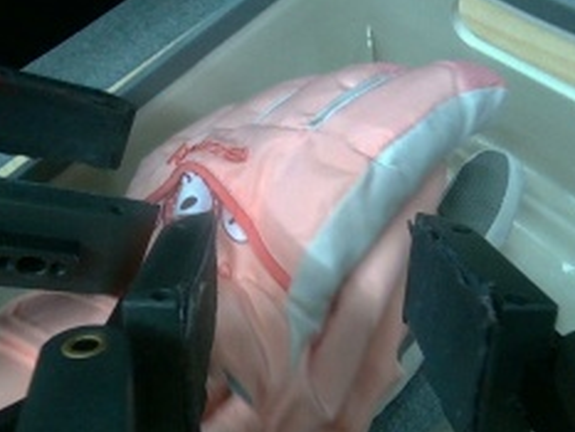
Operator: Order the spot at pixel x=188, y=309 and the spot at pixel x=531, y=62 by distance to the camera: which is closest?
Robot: the spot at pixel x=188, y=309
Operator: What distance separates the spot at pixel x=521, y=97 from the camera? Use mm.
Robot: 223 mm
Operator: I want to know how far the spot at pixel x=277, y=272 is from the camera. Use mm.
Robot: 126 mm
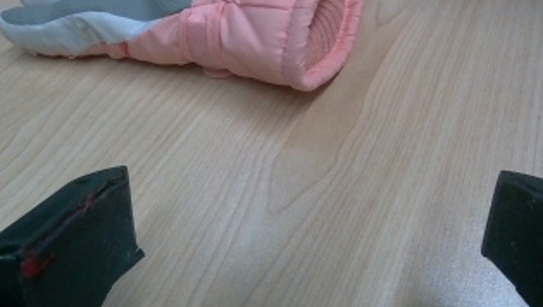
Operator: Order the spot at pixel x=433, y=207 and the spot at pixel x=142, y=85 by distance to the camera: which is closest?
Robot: the spot at pixel x=433, y=207
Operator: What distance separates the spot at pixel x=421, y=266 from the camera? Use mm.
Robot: 116 mm
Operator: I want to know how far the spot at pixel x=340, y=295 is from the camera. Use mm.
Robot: 112 mm
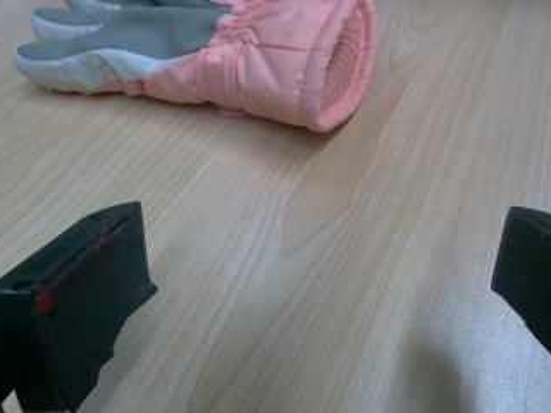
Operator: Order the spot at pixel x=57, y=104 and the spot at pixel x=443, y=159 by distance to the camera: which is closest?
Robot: the spot at pixel x=443, y=159
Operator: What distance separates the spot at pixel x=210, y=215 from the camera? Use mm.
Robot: 150 mm
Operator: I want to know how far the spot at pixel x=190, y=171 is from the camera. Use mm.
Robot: 167 mm
